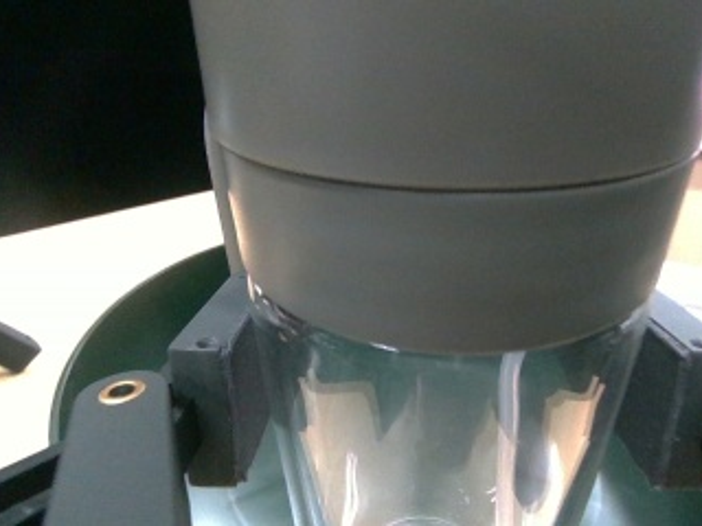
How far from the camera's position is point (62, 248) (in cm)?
51.8

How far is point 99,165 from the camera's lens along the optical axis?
86.0 cm

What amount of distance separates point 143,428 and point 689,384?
76 mm

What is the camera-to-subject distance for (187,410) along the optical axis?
71 mm

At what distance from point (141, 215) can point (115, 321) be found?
17.33 inches

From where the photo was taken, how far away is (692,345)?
68 mm

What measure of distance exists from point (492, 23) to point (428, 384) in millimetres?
42

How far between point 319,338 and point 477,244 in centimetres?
2.5

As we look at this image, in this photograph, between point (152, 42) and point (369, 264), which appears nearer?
point (369, 264)

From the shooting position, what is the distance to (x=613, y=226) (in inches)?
2.00

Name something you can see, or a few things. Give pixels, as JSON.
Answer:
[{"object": "clear glass jar", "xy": [442, 439]}]

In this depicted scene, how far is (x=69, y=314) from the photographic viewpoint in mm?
394

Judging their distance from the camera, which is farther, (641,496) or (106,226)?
(106,226)

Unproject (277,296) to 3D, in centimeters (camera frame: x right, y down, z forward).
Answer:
(-1.0, 0.5, 6.5)

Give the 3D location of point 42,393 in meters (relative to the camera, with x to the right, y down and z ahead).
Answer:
(-0.187, 0.080, 0.306)

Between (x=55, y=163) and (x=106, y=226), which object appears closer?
(x=106, y=226)

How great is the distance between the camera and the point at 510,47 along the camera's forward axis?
41 mm

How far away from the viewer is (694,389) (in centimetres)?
6.7
